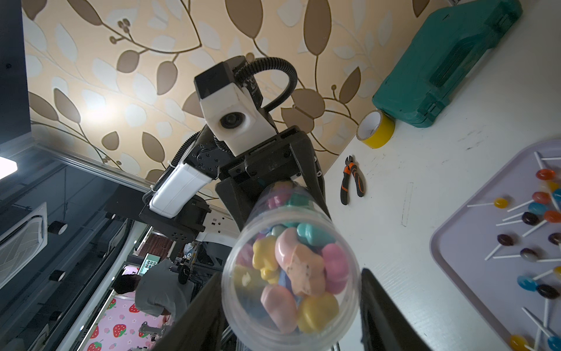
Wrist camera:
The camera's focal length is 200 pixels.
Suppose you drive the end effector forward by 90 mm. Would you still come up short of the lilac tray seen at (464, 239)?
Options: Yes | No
Yes

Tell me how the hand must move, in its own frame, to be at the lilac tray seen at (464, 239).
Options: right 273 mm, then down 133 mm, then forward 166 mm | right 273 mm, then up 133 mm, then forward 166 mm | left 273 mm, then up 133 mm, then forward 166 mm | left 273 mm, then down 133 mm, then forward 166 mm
right 273 mm, then down 133 mm, then forward 166 mm

